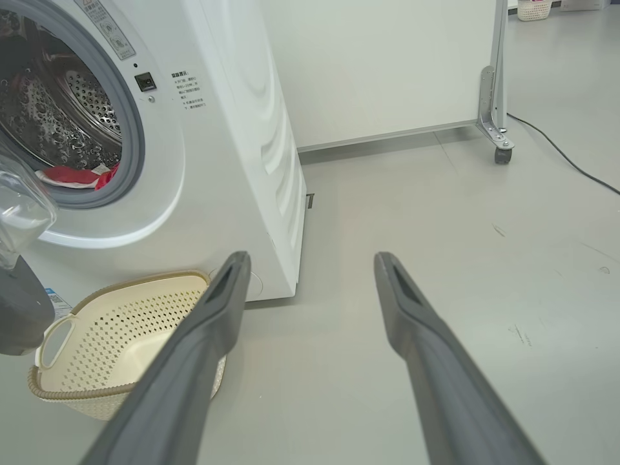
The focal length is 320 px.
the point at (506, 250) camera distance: 60.9 centimeters.
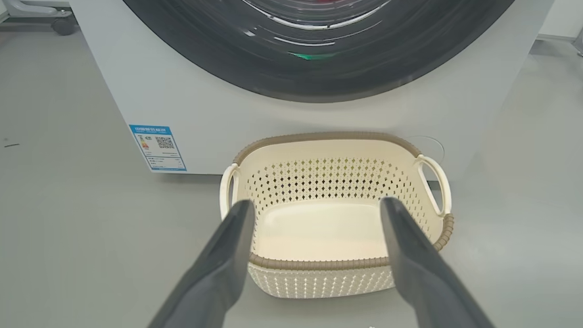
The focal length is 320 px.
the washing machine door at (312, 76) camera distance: 38.2 centimeters.
